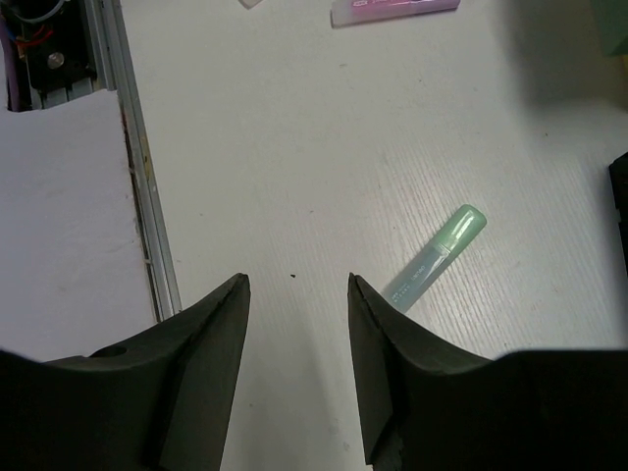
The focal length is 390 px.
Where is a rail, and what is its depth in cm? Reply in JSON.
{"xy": [137, 177], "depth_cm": 37.1}
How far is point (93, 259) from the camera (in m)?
0.357
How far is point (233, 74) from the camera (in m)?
0.378
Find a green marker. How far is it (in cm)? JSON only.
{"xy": [437, 255], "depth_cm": 29.9}
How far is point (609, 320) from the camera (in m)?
0.284
